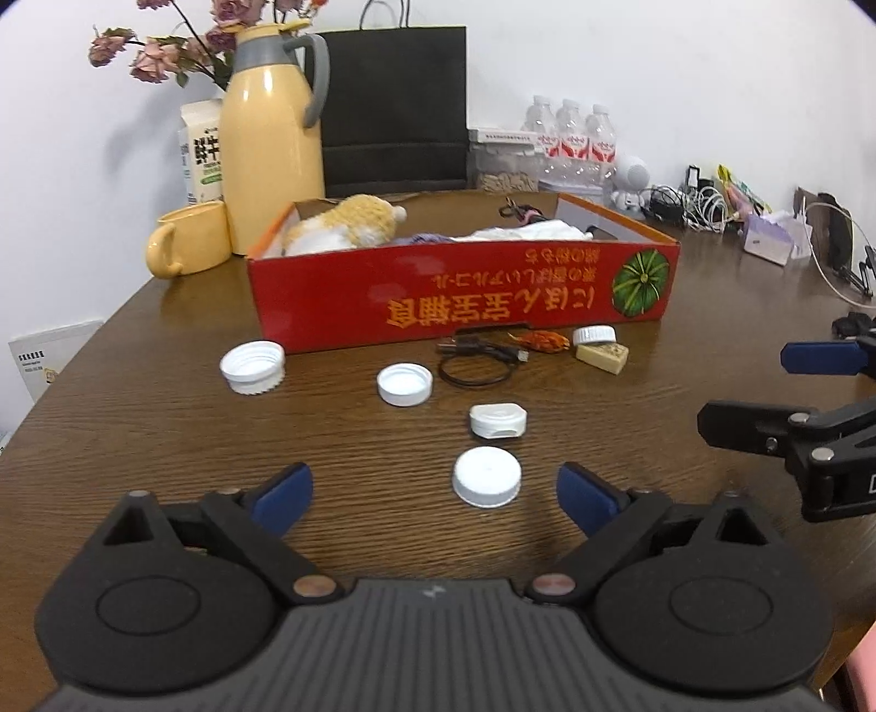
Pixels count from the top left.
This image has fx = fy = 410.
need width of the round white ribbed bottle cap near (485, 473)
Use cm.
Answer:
2.9 cm.
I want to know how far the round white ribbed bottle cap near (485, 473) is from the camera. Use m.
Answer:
0.172 m.
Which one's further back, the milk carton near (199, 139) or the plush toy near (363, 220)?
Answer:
The milk carton.
